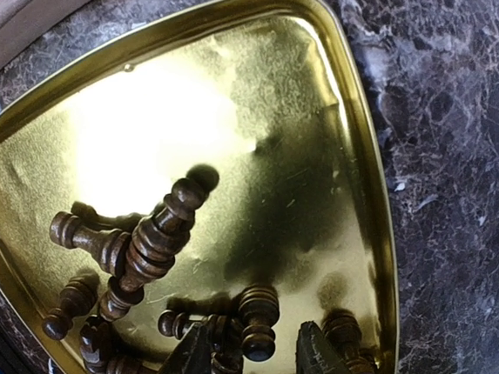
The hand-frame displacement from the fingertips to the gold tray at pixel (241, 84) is 4 millimeters to the left, 77 millimeters up and 28 millimeters forward.
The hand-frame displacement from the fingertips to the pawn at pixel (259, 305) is 2 millimeters to the right, 3 millimeters up and 12 millimeters forward.
